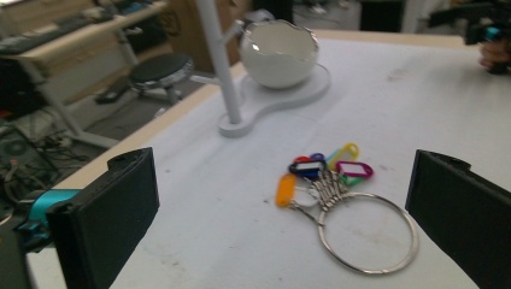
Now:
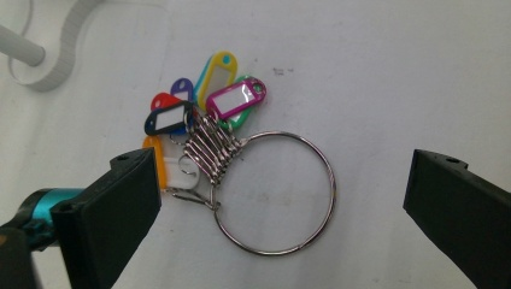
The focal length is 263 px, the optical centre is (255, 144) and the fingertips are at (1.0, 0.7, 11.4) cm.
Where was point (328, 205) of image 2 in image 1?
[408, 252]
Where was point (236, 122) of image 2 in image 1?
[351, 181]
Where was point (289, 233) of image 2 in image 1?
[374, 260]
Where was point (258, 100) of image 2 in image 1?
[368, 175]
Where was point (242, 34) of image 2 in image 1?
[363, 144]
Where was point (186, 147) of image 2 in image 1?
[313, 184]
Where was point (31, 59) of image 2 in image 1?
[233, 120]
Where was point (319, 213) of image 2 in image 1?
[400, 256]
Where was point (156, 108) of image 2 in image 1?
[297, 161]
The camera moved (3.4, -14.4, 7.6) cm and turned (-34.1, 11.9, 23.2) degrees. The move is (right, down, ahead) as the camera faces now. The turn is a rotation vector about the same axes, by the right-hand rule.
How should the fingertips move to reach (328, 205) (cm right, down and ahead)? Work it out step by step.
Same point in image 1: (408, 252)
Lens distortion: small
Corrected for the turn = (408, 252) rotated by (34.1, -11.9, -23.2) degrees = (339, 38)
Shift in y = 38 - 205 = -167 px
Pixels from centre = 38 - 144 = -106 px
Depth = (focal length × move down - pixels from centre × move ahead) / shift = (263 × (-14.4) - (-106) × 7.6) / (-167) = (-3787.2 - (-805.6)) / (-167) = -2981.6 / (-167) = 17.9 cm
Right of the camera = (x - centre x) × depth / focal length = (328 - 255) × 17.9 / 263 = 5.0 cm
Down from the camera = (y - centre y) × depth / focal length = (205 - 144) × 17.9 / 263 = 4.2 cm
Offset = (right, down, depth) - fingertips = (5.0, 4.2, 17.9) - (1.0, 0.7, 11.4) = (4.0, 3.5, 6.5) cm
Between the fingers? no
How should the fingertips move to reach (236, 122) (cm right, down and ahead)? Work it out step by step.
Same point in image 1: (351, 181)
Lens distortion: small
Corrected for the turn = (351, 181) rotated by (34.1, -11.9, -23.2) degrees = (275, -14)
Shift in y = -14 - 122 = -136 px
Pixels from centre = -14 - 144 = -158 px
Depth = (focal length × move down - pixels from centre × move ahead) / shift = (263 × (-14.4) - (-158) × 7.6) / (-136) = (-3787.2 - (-1200.8)) / (-136) = -2586.4 / (-136) = 19.0 cm
Right of the camera = (x - centre x) × depth / focal length = (236 - 255) × 19.0 / 263 = -1.4 cm
Down from the camera = (y - centre y) × depth / focal length = (122 - 144) × 19.0 / 263 = -1.6 cm
Offset = (right, down, depth) - fingertips = (-1.4, -1.6, 19.0) - (1.0, 0.7, 11.4) = (-2.4, -2.3, 7.6) cm
Between the fingers? no
